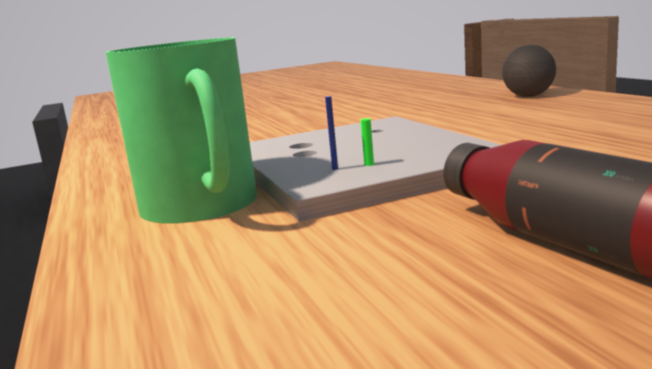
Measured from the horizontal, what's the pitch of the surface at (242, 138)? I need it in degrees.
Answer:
90
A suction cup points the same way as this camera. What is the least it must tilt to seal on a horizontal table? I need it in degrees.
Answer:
73
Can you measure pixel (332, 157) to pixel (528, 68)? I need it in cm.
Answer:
33
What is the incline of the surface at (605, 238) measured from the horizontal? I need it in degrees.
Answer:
81
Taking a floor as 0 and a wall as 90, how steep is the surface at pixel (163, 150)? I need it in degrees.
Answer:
90
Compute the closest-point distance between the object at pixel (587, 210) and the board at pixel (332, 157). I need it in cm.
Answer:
3
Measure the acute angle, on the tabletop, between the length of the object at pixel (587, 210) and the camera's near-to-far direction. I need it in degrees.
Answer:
27
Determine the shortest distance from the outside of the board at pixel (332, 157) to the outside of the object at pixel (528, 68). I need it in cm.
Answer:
17
